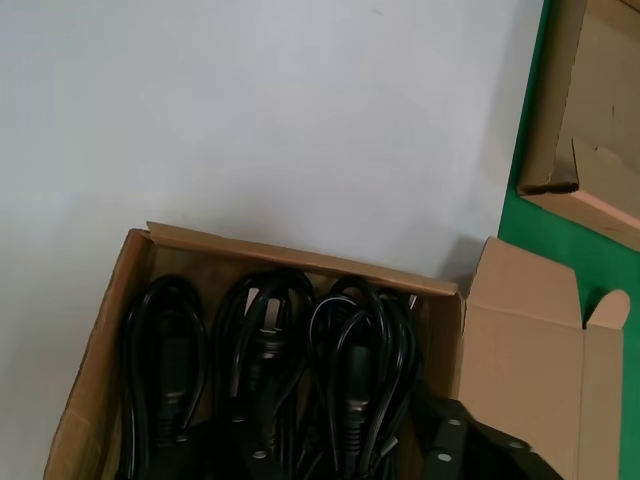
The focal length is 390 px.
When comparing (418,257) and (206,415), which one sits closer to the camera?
(206,415)

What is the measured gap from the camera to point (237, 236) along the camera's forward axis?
9.93 inches

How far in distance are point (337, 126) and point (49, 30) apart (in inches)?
7.31

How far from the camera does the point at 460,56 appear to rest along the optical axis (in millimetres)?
314

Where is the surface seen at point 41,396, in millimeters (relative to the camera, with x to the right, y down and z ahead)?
(-155, 85, 213)

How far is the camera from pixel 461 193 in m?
0.30

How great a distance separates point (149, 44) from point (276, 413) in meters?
0.24

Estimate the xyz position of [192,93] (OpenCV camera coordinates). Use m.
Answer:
(-0.084, -0.096, 0.252)

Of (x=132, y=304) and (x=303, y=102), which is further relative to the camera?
(x=303, y=102)

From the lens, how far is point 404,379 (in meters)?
0.24

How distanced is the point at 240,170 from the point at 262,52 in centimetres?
8.5

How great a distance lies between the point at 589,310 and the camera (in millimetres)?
343

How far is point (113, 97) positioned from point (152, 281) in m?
0.12

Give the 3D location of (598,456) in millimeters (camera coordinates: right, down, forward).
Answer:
(234, 181, 328)

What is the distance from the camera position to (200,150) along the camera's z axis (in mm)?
250

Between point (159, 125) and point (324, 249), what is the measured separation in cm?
13.2

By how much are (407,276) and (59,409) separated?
0.21 metres

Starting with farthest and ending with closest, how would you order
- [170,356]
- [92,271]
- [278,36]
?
[278,36]
[92,271]
[170,356]

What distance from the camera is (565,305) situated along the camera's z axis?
0.32 m

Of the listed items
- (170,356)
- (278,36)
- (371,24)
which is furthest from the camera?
(371,24)

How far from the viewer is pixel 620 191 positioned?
0.29m

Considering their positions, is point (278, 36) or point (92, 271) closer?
point (92, 271)

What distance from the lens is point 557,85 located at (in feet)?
1.01
